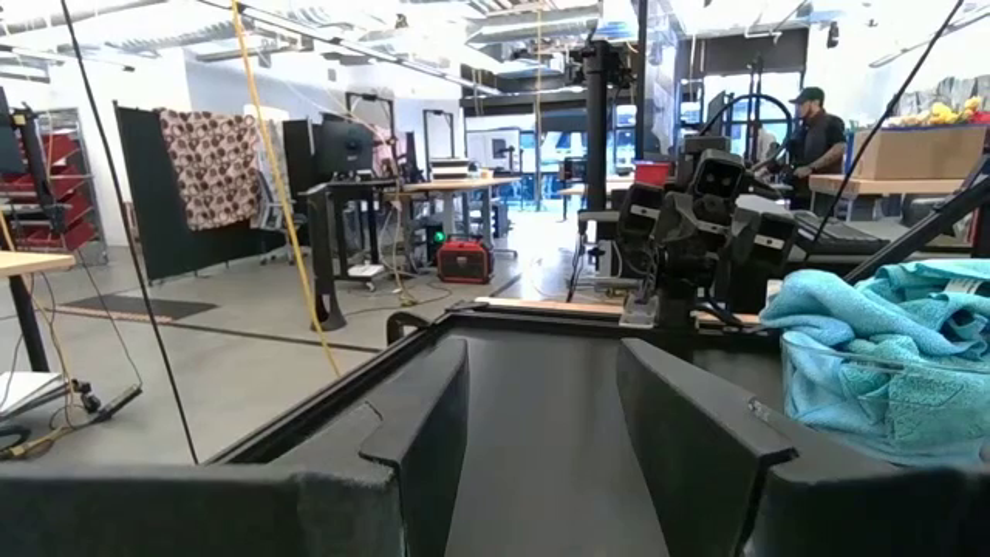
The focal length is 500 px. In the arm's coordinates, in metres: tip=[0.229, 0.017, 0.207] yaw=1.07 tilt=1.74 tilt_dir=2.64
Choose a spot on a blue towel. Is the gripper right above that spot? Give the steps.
Blue towel: at (905, 410)
Where the gripper would land: below the picture
Gap right in the picture ≈ 0.309 m
Gap up in the picture ≈ 0.269 m
Picture right, in the arm's axes = (cos(yaw), sin(yaw)) = (cos(1.07), sin(1.07)) = (0.480, 0.877)
Picture up, in the arm's axes = (-sin(yaw), cos(yaw)) = (-0.877, 0.480)
Move = gap right × picture right + gap up × picture up = 0.309 × (0.480, 0.877) + 0.269 × (-0.877, 0.480) = (-0.088, 0.400) m
Goal = tip + move = (0.229, 0.017) + (-0.088, 0.400) = (0.141, 0.417) m
Distance to move = √((-0.088)² + 0.400²) = 0.410 m
Lined up (within 0.02 m)? 0.410 ≥ 0.02, so no
